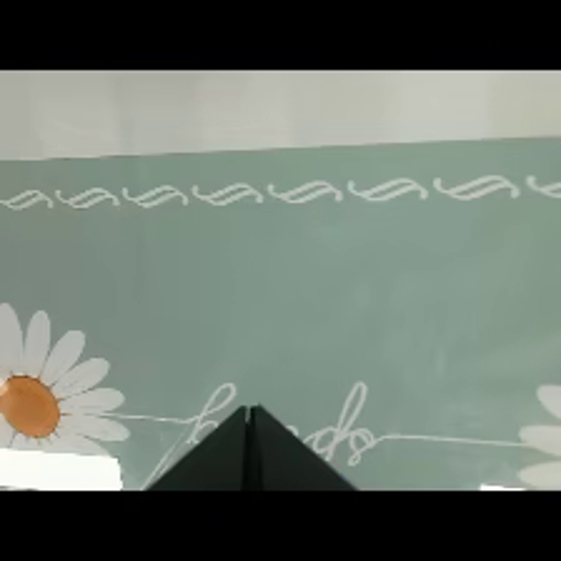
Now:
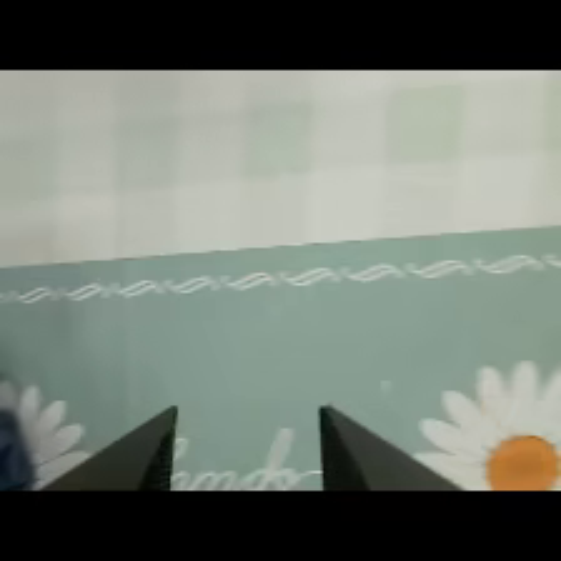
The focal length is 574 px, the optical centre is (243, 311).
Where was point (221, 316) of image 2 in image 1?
[265, 237]
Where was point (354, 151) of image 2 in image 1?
out of view
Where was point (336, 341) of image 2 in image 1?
[415, 276]
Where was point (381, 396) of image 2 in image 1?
[467, 346]
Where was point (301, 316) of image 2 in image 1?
[371, 241]
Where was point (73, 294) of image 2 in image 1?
[75, 200]
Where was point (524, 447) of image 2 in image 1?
out of view
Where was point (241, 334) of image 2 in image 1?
[290, 260]
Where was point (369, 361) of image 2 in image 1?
[455, 303]
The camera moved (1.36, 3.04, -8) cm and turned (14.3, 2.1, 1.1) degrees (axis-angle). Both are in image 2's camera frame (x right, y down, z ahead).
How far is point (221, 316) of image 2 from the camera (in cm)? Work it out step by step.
Same point in image 1: (265, 237)
Lens distortion: small
Corrected for the turn = (265, 237) rotated by (-14.3, -2.1, -1.1) degrees = (244, 381)
Parallax in y = 381 - 316 = 65 px
Pixels from centre = 381 - 311 = 70 px
Depth = (focal length * move down - pixels from centre * move ahead) / parallax = (574 * 3.04 - 70 * (-8)) / 65 = (1744.96 - (-560)) / 65 = 2304.96 / 65 = 35.5 cm
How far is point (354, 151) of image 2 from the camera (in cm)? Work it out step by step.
Same point in image 1: out of view, so can't triangulate
Depth by eye ~ 33.4 cm
